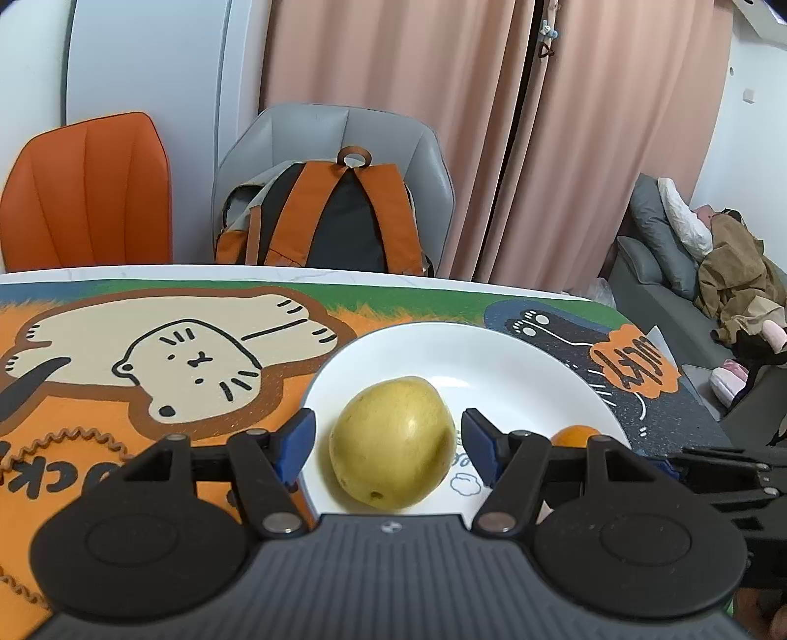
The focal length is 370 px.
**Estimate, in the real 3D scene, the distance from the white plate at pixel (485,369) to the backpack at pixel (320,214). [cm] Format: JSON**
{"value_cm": 43.1}

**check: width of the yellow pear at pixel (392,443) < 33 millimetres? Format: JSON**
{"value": false}

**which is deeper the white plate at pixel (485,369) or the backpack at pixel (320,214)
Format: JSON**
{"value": "backpack"}

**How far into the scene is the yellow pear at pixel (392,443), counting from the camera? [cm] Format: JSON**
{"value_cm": 15.0}

